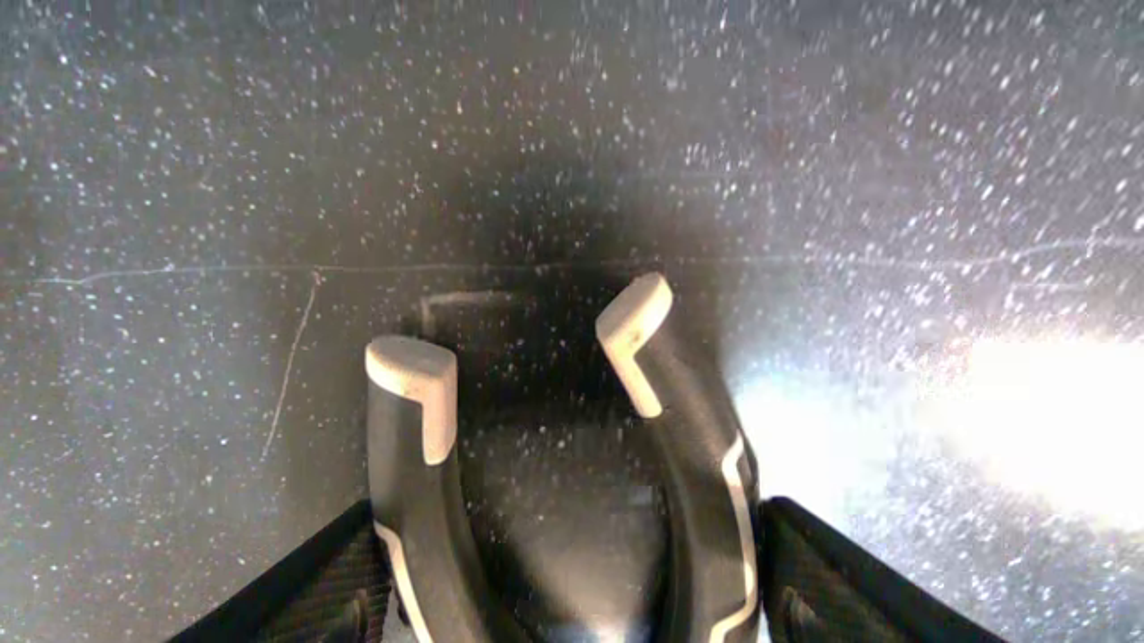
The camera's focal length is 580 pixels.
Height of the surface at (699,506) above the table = 15mm.
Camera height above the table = 92mm.
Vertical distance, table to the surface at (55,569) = 0mm.
